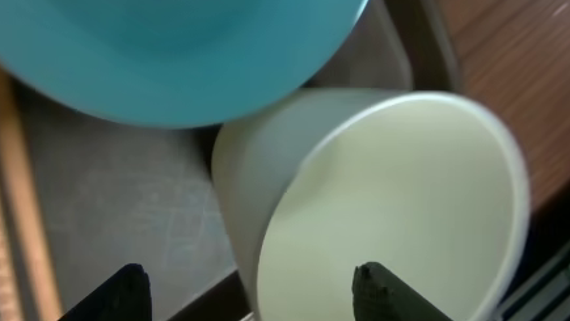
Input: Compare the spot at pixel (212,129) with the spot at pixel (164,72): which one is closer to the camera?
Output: The spot at pixel (164,72)
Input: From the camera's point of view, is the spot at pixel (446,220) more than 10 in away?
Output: No
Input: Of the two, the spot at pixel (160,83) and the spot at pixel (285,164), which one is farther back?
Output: The spot at pixel (160,83)
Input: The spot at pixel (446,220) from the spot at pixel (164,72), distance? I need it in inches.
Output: 4.0 in
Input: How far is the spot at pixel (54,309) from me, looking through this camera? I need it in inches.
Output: 6.3 in
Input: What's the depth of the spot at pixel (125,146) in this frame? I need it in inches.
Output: 6.1 in
